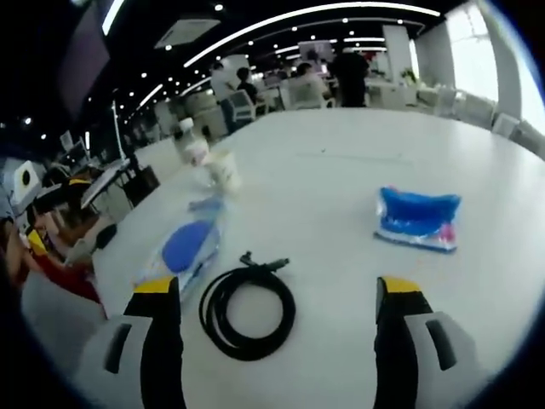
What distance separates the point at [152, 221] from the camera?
Roughly 370 mm.
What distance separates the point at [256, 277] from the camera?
Roughly 191 mm.
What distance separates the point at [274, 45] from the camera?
Roughly 3651 mm.
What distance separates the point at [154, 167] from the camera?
Roughly 1624 mm.
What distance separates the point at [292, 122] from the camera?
Roughly 744 mm.
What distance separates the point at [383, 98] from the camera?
Roughly 2109 mm.
